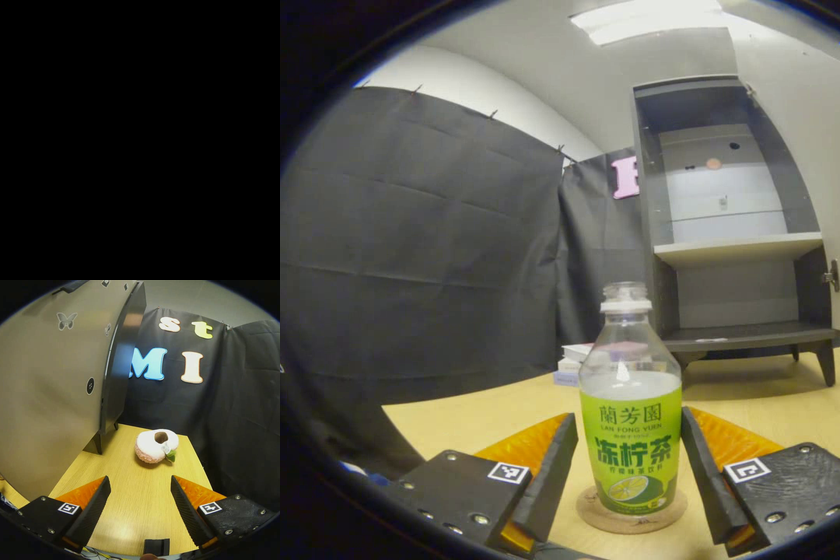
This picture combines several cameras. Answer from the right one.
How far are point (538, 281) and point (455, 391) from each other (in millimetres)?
720

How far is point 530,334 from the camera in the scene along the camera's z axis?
113.6 cm

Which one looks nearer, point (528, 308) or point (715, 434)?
point (715, 434)

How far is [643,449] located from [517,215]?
1.288m

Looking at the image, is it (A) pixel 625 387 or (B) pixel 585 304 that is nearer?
(A) pixel 625 387

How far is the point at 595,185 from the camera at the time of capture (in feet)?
4.739

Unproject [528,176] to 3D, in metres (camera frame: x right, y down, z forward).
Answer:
(-0.221, -0.695, 1.384)

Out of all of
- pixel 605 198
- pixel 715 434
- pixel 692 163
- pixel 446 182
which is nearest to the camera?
pixel 715 434

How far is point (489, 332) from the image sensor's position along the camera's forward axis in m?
0.995

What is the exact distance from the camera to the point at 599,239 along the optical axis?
4.337ft

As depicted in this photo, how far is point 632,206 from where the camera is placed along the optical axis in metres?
1.264

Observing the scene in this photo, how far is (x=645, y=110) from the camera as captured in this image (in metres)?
0.676

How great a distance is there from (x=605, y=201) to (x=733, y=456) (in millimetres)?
1453

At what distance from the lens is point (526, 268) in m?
1.221

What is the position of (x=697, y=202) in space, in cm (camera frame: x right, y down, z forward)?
(43.6, -29.7, 68.9)

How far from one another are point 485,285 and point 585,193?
35.15 inches

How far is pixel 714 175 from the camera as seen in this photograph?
0.658m

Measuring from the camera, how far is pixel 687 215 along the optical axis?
27.70 inches

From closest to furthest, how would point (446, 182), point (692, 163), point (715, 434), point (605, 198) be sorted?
point (715, 434) < point (692, 163) < point (446, 182) < point (605, 198)

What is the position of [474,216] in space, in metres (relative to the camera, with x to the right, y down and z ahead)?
(-0.409, -0.323, 1.072)

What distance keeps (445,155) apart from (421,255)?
23.36 inches

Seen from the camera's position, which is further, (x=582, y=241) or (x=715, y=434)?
(x=582, y=241)

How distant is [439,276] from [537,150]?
1.184 meters
